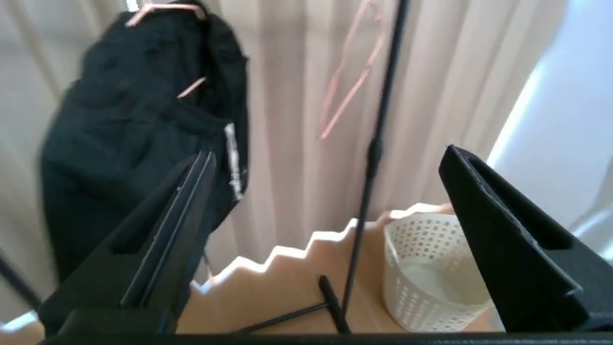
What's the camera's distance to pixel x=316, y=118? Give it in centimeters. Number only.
107.6

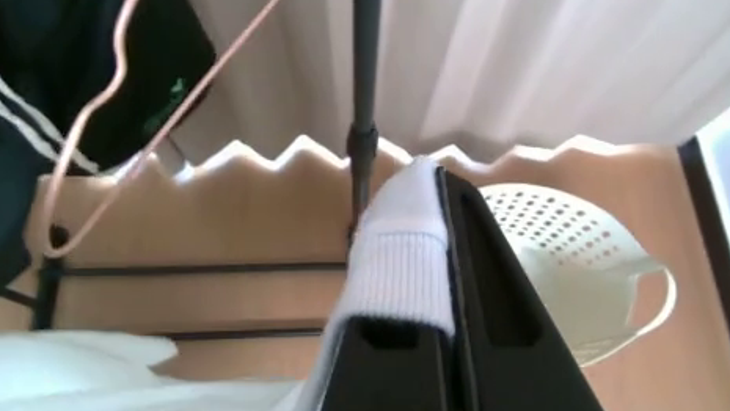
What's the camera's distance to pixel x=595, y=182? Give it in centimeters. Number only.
139.4

